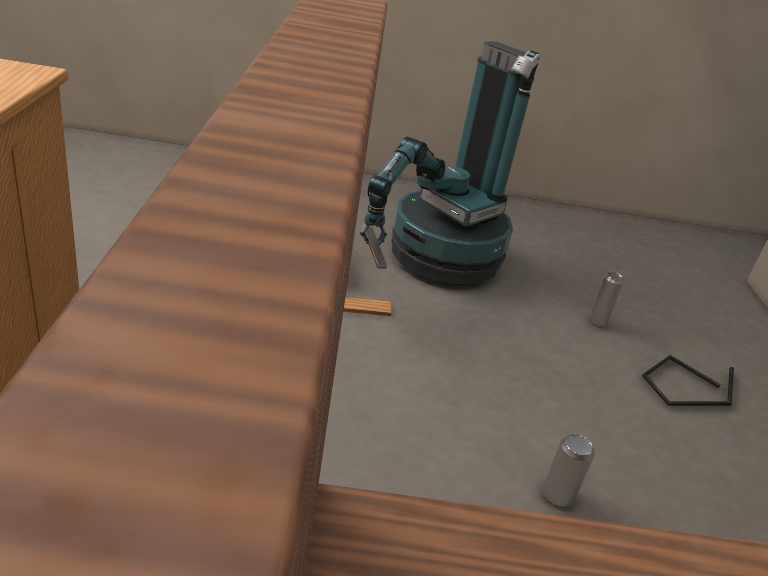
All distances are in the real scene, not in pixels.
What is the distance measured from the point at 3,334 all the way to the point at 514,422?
1.60m

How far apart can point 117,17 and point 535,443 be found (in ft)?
9.61

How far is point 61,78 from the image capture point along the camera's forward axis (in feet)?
6.64

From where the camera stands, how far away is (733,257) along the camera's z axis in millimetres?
3753

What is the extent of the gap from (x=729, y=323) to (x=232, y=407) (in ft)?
11.09

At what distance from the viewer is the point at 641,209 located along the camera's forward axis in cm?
401.4

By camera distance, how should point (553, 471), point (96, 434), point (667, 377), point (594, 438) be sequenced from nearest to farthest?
point (96, 434) → point (553, 471) → point (594, 438) → point (667, 377)

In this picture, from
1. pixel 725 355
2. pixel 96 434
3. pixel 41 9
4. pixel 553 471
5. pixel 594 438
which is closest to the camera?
pixel 96 434

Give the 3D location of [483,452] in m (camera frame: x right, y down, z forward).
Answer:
(0.318, 0.526, 2.234)

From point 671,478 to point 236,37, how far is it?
9.410 ft

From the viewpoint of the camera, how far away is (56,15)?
3.56 metres

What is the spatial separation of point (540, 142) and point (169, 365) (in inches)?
150.95

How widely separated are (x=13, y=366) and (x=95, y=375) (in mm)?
2111

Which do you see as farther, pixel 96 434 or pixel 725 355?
pixel 725 355

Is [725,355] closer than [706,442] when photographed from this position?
No

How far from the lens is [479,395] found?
8.100 feet

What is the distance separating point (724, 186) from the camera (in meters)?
3.92

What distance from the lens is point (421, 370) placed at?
253.8 cm

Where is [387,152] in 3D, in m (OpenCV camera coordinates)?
(0.019, -0.754, 3.888)

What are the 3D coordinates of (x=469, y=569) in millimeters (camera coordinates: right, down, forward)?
(117, 386, 958)

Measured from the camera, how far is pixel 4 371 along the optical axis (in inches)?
78.00

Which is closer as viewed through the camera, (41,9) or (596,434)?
(596,434)

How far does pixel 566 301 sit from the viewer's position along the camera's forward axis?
3.10 meters
